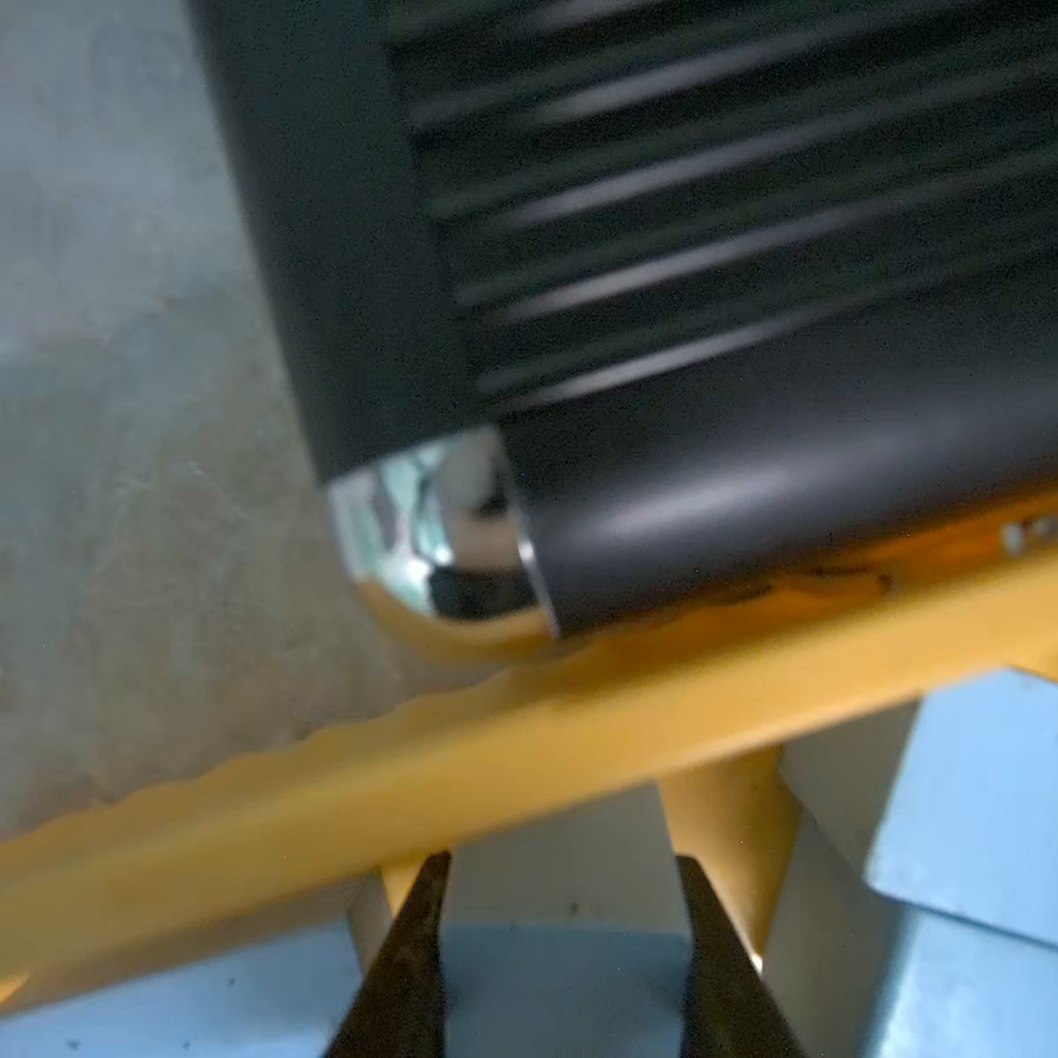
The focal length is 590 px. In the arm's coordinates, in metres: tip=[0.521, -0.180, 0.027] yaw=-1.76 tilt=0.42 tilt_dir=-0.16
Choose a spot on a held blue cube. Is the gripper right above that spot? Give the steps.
Held blue cube: pixel (562, 989)
Where the gripper would land: (555, 839)
Offset right in the image: about 0.001 m
Offset up in the image: about 0.009 m (as if seen from straight overhead; perspective puts the point's pixel below the landing spot)
Image right, in the arm's axes = (cos(yaw), sin(yaw)) = (cos(-1.76), sin(-1.76)) = (-0.188, -0.982)
Image up, in the arm's axes = (-sin(yaw), cos(yaw)) = (0.982, -0.188)
Move = offset right * image right + offset up * image up = 0.001 * (-0.188, -0.982) + 0.009 * (0.982, -0.188) = (0.009, -0.003) m
Target = tip + move = (0.521, -0.180) + (0.009, -0.003) = (0.530, -0.183) m
Distance to move = sqrt(0.009^2 + (-0.003)^2) = 0.009 m
Lined up (within 0.02 m)? 0.009 < 0.02, so yes
